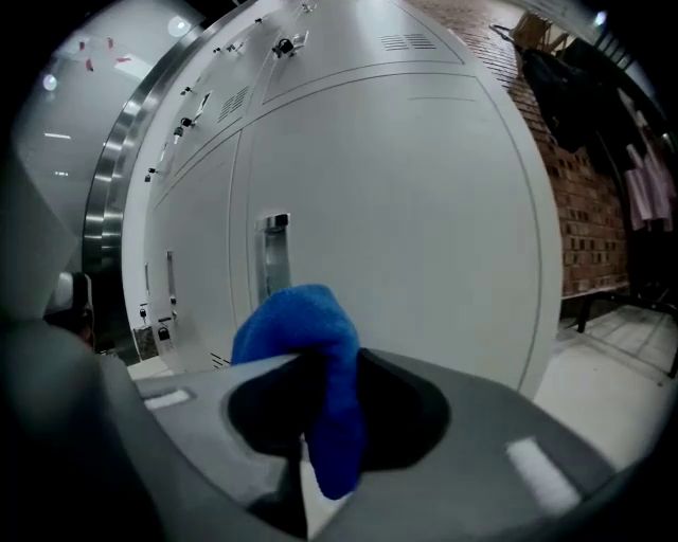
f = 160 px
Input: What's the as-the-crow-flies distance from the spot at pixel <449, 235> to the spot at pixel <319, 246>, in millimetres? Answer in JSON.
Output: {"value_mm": 97}
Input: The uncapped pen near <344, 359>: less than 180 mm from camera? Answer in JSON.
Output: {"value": null}
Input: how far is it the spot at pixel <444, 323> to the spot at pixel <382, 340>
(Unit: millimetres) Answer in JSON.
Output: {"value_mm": 47}
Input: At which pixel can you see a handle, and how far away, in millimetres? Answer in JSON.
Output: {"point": [274, 254], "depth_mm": 140}
